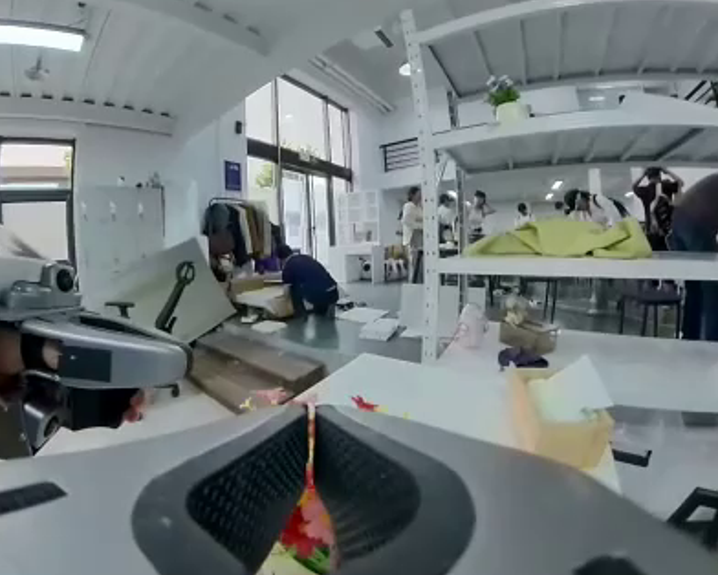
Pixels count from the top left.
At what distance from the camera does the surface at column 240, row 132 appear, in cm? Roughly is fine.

380 cm

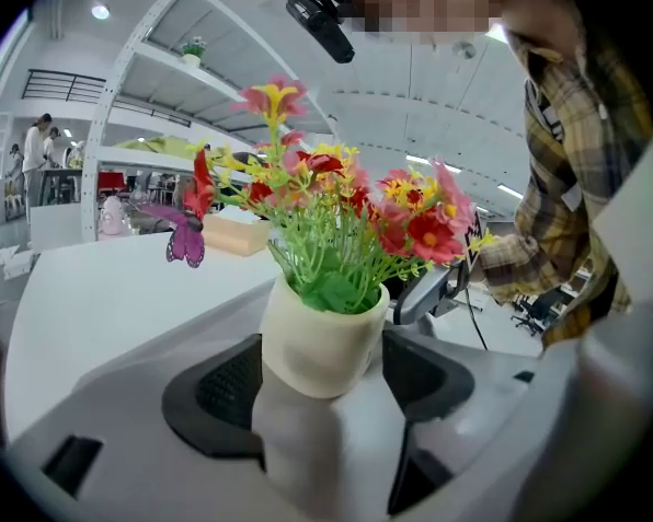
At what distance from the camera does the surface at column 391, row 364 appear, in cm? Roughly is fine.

8 cm

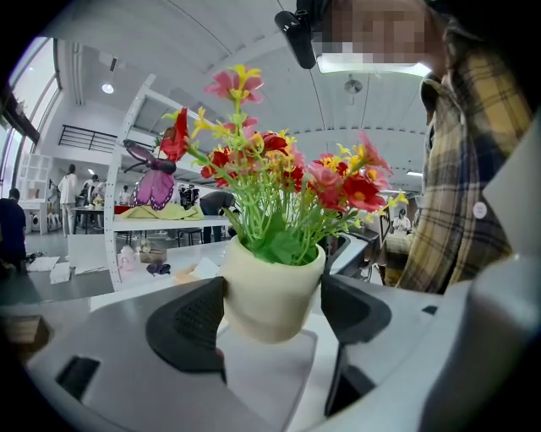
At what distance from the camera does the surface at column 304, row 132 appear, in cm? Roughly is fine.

251 cm

